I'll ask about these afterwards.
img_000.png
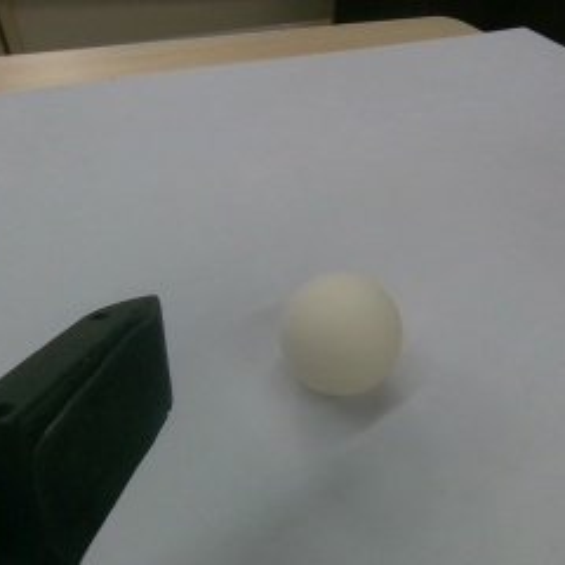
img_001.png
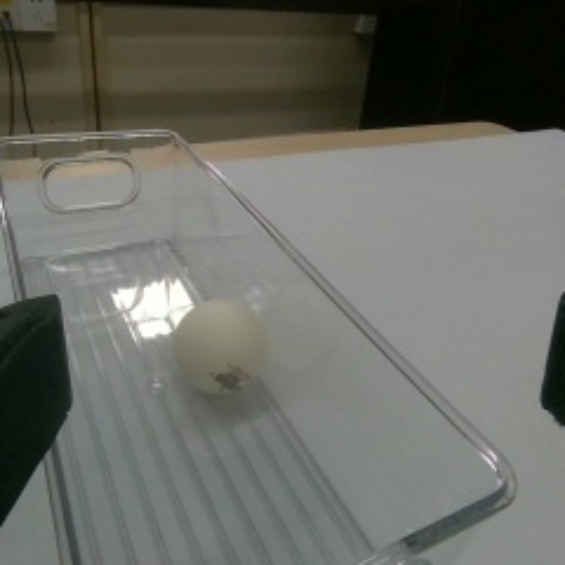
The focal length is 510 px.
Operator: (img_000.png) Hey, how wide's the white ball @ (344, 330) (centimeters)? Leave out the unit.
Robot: 4
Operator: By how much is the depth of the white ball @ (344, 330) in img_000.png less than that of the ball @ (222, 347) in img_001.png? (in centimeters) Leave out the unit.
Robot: 6
